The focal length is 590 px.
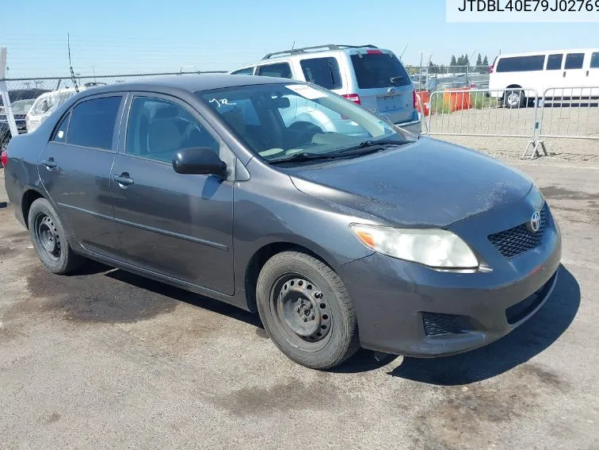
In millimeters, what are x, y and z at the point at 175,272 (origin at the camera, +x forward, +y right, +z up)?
(4136, -868, -333)

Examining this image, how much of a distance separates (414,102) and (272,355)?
667cm

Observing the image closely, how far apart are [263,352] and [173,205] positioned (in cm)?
113

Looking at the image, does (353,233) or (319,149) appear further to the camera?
(319,149)

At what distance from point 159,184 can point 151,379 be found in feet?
4.25

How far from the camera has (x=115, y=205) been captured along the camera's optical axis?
438cm

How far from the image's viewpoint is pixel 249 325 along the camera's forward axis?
4181mm

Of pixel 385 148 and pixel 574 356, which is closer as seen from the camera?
pixel 574 356

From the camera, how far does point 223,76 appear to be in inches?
184

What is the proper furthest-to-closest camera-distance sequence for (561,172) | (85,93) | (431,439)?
1. (561,172)
2. (85,93)
3. (431,439)

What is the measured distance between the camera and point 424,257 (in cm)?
298

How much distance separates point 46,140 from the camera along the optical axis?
5.20m

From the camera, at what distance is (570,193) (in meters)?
7.55

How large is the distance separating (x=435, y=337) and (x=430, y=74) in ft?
101

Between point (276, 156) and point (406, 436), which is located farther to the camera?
point (276, 156)

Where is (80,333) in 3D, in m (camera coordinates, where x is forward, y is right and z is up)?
(4.21, -1.57, -0.78)

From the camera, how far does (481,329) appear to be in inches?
120

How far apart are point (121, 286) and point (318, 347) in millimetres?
2371

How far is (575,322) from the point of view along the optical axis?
12.7 ft

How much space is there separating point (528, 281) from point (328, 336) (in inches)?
44.4

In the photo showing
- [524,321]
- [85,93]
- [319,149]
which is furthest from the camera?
[85,93]

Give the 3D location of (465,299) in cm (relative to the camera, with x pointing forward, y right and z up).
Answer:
(295, 83, -37)

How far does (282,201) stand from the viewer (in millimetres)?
3377
